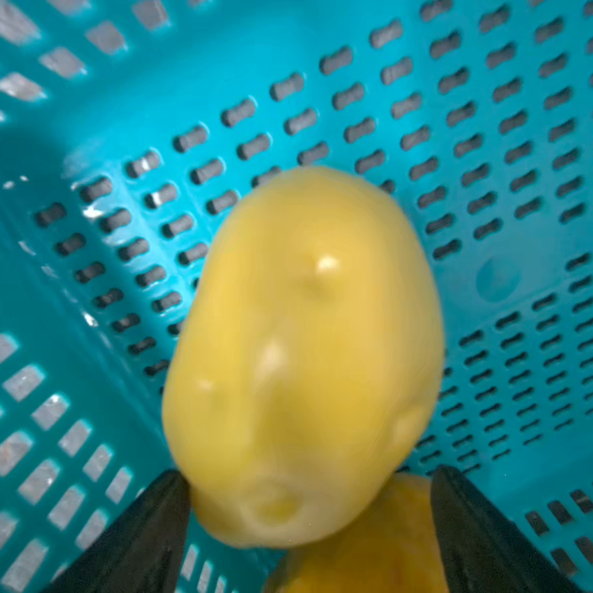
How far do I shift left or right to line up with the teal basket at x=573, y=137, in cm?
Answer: Right by 8.3 cm.
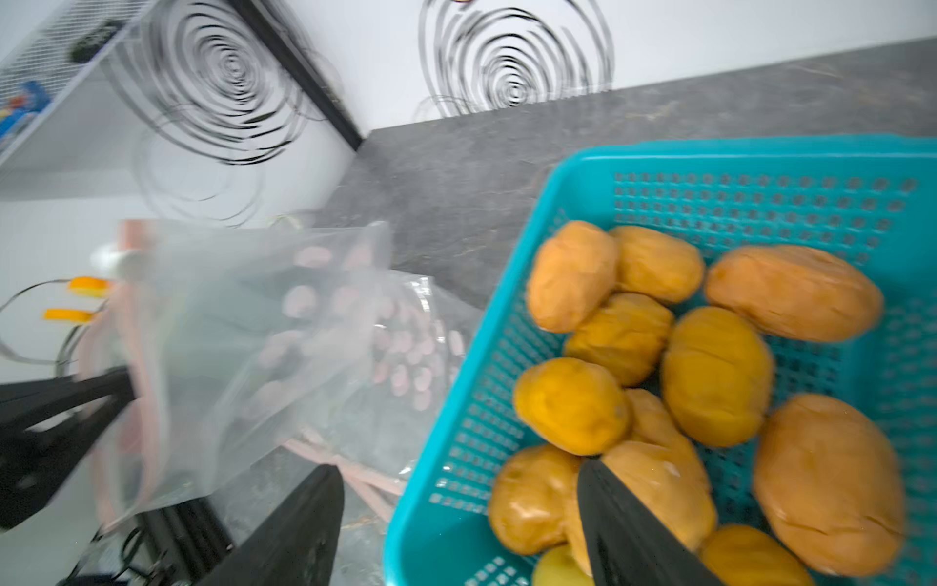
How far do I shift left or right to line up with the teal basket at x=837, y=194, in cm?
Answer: Right by 23.7 cm.
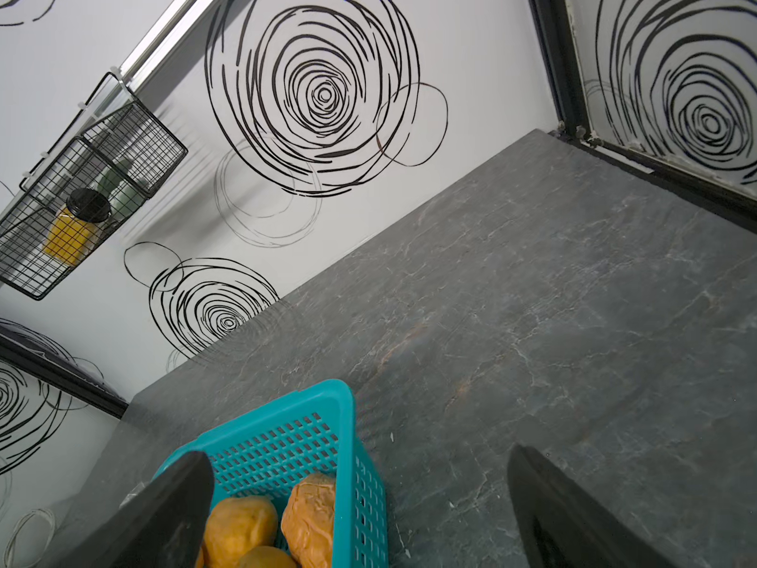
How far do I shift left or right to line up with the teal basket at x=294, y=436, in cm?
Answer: Left by 6.3 cm.
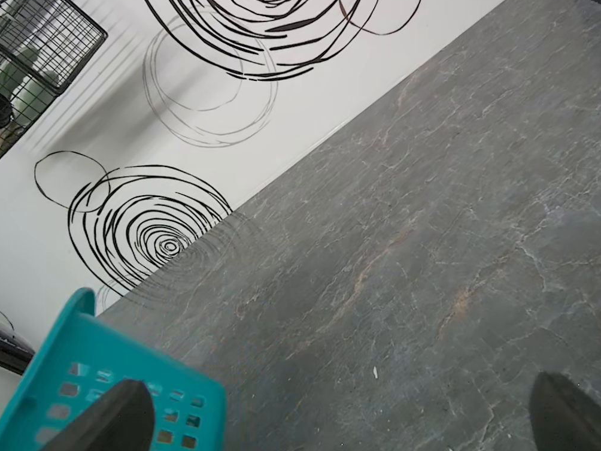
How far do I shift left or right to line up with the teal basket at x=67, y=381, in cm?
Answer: Left by 16.6 cm.
